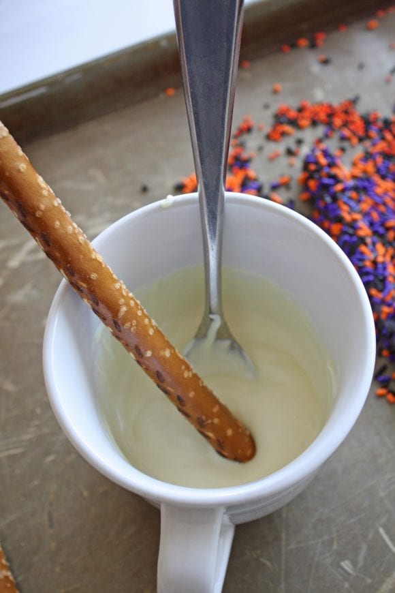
1. Tell me the width of the mug rim in the real world.
Around 7.4cm
2. To grasp the melted white candy, what opening width is needed?
Around 6.7cm
3. how far away is the mug rim @ (242, 489) from the melted white candy @ (252, 400)
Around 7.4cm
